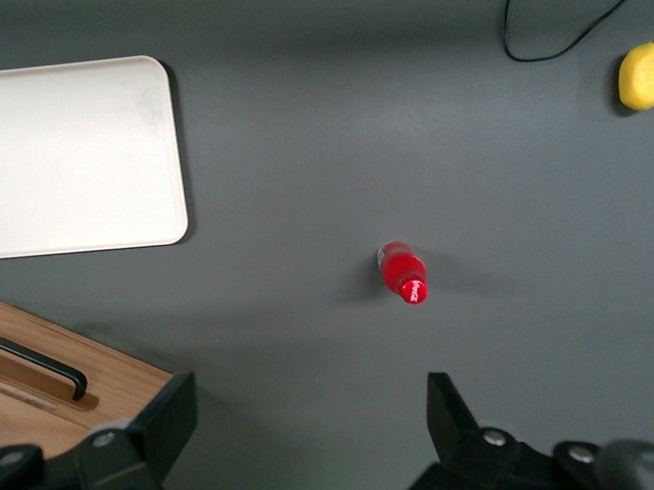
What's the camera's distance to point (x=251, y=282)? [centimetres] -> 60.7 centimetres
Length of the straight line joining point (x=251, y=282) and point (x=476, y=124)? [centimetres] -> 40.5 centimetres
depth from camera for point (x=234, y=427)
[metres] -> 0.645 metres
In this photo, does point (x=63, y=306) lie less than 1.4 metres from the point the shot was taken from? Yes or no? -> yes
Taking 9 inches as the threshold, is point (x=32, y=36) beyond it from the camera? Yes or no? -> yes
